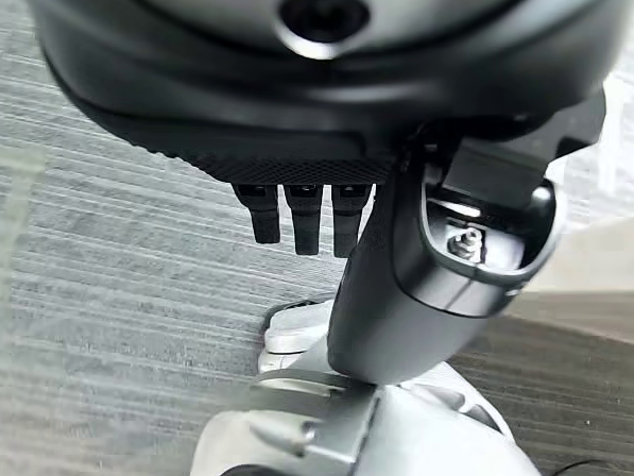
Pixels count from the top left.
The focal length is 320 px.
Q: Where along the depth axis is pixel (392, 408), counting from the camera, in mm? No need to be exact. Digits only.
A: 116
Q: At what distance from the camera does pixel (291, 192) appear, in mm? No need to be exact. Digits only.
A: 135
Q: Depth reading at pixel (590, 397), in mm? No need to be exact. Digits only.
A: 561
Q: please estimate depth for pixel (150, 237)
Measure in mm. No need to be exact. Digits only.
A: 550
Q: Work out how far pixel (89, 293) is from the camera's viewpoint. Measure in mm. No need to be exact. Digits only.
A: 539
Q: Assess if pixel (593, 361) is at a larger distance from the camera than pixel (406, 454). Return a boolean.
A: True
